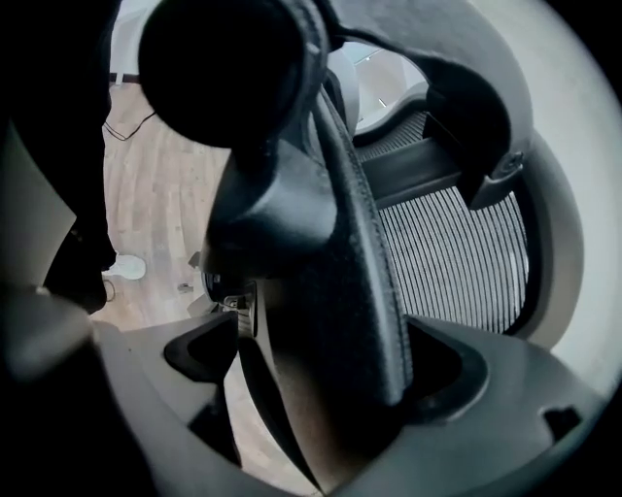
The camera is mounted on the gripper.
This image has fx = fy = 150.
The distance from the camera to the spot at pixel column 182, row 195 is 733mm.
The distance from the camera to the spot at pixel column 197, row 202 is 808mm.
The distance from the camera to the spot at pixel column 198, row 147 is 862mm.
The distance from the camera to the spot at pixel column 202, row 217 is 818mm.
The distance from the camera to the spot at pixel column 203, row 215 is 825mm.
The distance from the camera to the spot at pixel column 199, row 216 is 805mm.
